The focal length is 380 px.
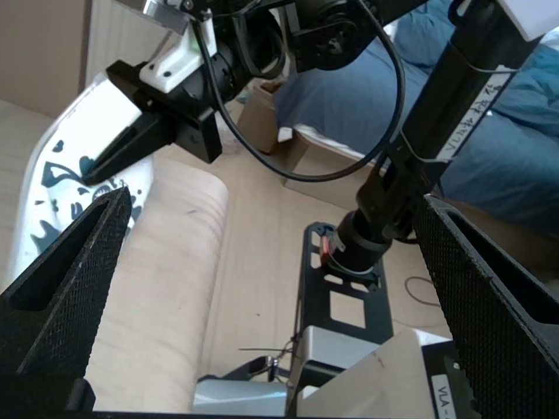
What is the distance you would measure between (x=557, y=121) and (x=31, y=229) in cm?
211.4

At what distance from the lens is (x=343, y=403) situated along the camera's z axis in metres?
0.335

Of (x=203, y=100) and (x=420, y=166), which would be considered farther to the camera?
(x=420, y=166)

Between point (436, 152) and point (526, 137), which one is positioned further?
point (526, 137)

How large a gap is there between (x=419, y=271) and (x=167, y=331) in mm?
1589

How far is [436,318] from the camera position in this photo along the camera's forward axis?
1.569 meters

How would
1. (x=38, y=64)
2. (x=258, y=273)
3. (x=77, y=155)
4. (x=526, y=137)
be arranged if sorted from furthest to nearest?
(x=526, y=137) > (x=258, y=273) > (x=38, y=64) > (x=77, y=155)

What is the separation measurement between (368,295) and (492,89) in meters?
0.360

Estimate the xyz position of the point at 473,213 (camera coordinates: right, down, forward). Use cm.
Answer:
(83.3, 2.1, 171.1)

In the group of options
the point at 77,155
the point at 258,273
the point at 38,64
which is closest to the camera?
the point at 77,155

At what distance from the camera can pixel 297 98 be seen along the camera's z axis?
55.62 inches

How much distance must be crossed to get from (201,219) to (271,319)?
3.053 ft

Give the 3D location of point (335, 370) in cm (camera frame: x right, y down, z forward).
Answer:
(7.2, 21.3, 50.3)

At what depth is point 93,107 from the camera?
0.910ft

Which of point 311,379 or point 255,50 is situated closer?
point 255,50

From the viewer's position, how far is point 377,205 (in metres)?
0.541

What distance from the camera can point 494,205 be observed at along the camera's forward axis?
1628mm

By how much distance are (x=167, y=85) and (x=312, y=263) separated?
0.425 metres

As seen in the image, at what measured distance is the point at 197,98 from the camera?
0.956 ft

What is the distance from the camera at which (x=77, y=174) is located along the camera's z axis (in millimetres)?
278

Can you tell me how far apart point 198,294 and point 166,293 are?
29 millimetres

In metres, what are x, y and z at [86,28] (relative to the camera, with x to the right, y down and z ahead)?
(-0.180, -0.169, 0.338)

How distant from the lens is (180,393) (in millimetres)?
270
